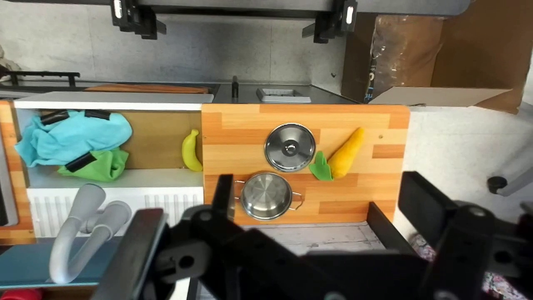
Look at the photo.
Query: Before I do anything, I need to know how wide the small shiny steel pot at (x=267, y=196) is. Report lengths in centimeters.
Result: Approximately 10.1 centimeters
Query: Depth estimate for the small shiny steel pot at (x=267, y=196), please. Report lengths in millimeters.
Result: Approximately 607 millimeters
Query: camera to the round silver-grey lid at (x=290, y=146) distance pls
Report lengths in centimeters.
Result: Approximately 58.3 centimeters
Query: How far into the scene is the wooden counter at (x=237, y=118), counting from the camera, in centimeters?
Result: Approximately 56.2 centimeters
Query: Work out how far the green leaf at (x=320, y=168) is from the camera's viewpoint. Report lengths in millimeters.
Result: Approximately 591 millimeters
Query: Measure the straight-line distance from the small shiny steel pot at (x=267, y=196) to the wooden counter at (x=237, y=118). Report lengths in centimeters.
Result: Approximately 16.5 centimeters
